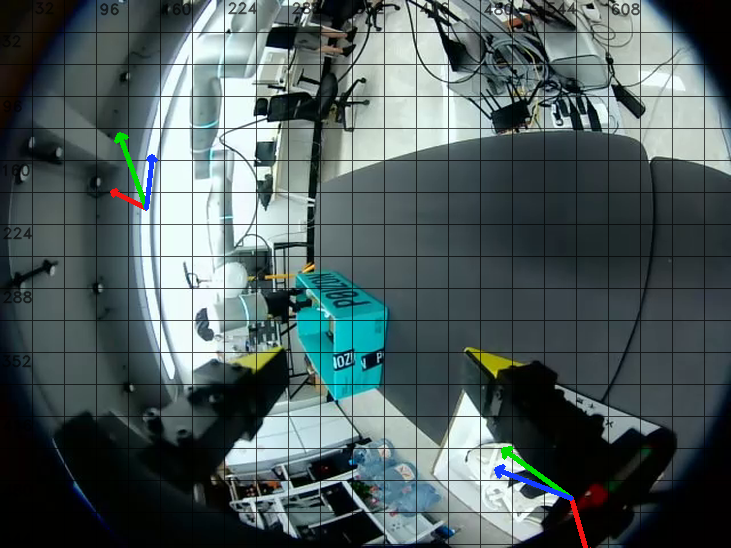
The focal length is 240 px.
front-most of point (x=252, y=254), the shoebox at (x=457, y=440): The shoebox at (x=457, y=440).
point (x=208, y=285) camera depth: 2.24 m.
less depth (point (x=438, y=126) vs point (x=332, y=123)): Point (x=438, y=126).
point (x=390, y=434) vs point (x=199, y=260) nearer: Point (x=390, y=434).
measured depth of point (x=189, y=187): 2.39 m.
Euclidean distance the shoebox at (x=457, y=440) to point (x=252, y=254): 2.96 m.
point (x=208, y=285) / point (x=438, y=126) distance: 2.68 m.
